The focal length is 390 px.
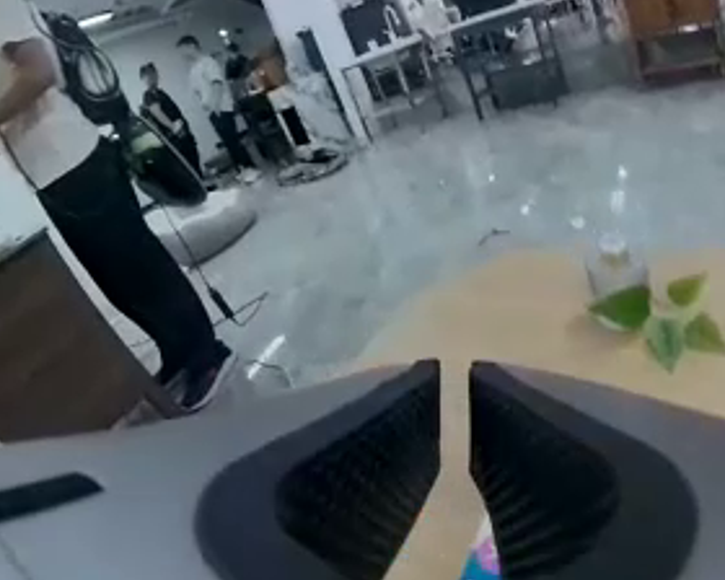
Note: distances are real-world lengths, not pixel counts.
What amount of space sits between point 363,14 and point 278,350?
132.13 inches

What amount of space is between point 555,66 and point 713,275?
2852 mm

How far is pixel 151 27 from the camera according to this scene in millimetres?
4336

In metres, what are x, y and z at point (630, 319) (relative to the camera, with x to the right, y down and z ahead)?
(0.269, 0.045, 0.350)

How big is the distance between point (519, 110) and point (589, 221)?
1859 millimetres

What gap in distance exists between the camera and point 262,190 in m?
3.744

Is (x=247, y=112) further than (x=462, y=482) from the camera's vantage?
Yes

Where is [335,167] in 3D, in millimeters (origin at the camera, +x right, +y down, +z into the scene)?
(-256, -1029, 3258)

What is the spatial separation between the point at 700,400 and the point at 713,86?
2569 mm

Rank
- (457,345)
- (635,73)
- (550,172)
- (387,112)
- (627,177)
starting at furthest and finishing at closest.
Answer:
1. (387,112)
2. (635,73)
3. (550,172)
4. (627,177)
5. (457,345)

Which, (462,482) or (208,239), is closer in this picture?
(462,482)

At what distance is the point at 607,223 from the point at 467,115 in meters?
2.301

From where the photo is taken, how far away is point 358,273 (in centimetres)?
171.7

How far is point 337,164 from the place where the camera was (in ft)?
10.667

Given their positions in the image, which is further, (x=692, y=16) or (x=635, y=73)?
(x=635, y=73)

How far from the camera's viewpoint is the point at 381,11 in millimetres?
3105

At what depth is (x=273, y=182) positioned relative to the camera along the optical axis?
3840 mm

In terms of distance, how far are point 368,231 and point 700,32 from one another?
257.5cm

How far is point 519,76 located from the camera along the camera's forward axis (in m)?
2.639

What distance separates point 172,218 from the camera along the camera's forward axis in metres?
2.678

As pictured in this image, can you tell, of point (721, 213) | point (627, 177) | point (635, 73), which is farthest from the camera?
point (635, 73)

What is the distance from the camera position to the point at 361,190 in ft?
8.468

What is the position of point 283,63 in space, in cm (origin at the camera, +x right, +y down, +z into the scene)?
(-105.6, -261.3, 419.0)
